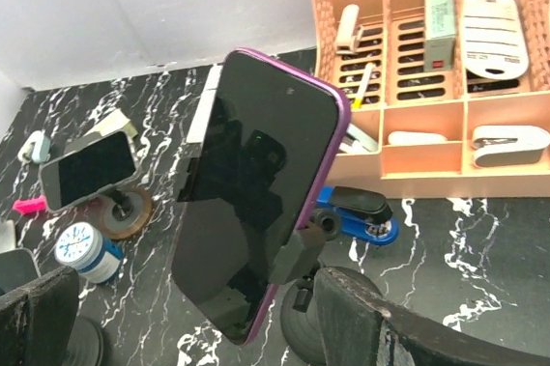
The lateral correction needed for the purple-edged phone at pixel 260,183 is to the right.
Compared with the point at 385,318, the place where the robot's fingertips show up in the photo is higher.
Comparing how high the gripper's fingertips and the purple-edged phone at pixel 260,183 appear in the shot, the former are lower.
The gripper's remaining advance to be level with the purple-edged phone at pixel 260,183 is 0.06 m.
